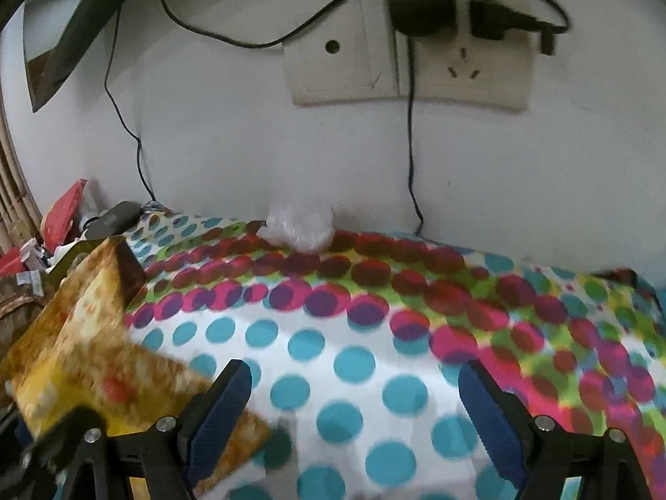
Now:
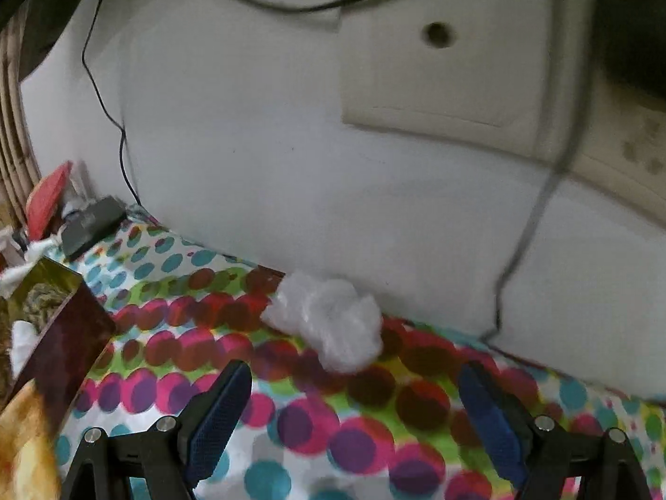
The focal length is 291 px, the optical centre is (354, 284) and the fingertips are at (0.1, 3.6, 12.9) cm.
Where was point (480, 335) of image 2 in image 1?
[414, 231]
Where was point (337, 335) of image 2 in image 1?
[305, 229]
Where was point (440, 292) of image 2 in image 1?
[375, 202]
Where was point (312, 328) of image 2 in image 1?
[289, 231]
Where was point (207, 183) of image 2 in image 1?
[212, 164]
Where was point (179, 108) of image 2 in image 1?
[188, 114]
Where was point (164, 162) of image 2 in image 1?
[177, 156]
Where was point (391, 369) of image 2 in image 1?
[347, 256]
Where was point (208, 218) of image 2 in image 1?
[214, 189]
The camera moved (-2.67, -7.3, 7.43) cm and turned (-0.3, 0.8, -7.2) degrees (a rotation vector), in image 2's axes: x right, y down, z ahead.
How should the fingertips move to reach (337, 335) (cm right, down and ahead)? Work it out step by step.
In image 1: (305, 229)
Lens distortion: small
With the camera's turn undone = (305, 229) rotated by (0.3, -0.8, 7.2) degrees = (308, 221)
Disparity in y = 221 - 335 = -114 px
Pixels from centre = 221 - 284 = -63 px
Depth = (focal length * move down - pixels from centre * move ahead) / disparity = (291 * (-7.3) - (-63) * 7.43) / (-114) = (-2124.3 - (-468.09)) / (-114) = -1656.21 / (-114) = 14.5 cm
Right of the camera = (x - centre x) * depth / focal length = (337 - 354) * 14.5 / 291 = -0.8 cm
Down from the camera = (y - centre y) * depth / focal length = (335 - 284) * 14.5 / 291 = 2.5 cm
Offset = (right, down, depth) - fingertips = (-0.8, 2.5, 14.5) - (0.1, 3.6, 12.9) = (-0.9, -1.1, 1.6) cm
If I closed now, would that point be between the fingertips? no
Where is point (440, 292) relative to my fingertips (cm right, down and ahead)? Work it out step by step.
In image 1: (375, 202)
Lens distortion: small
With the camera's turn undone = (375, 202) rotated by (0.3, -0.8, 7.2) degrees = (381, 203)
Disparity in y = 203 - 292 = -89 px
Pixels from centre = 203 - 284 = -81 px
Depth = (focal length * move down - pixels from centre * move ahead) / disparity = (291 * (-7.3) - (-81) * 7.43) / (-89) = (-2124.3 - (-601.83)) / (-89) = -1522.47 / (-89) = 17.1 cm
Right of the camera = (x - centre x) * depth / focal length = (440 - 354) * 17.1 / 291 = 5.1 cm
Down from the camera = (y - centre y) * depth / focal length = (292 - 284) * 17.1 / 291 = 0.5 cm
Offset = (right, down, depth) - fingertips = (5.1, 0.5, 17.1) - (0.1, 3.6, 12.9) = (5.0, -3.1, 4.2) cm
If I closed now, would that point be between the fingertips? no
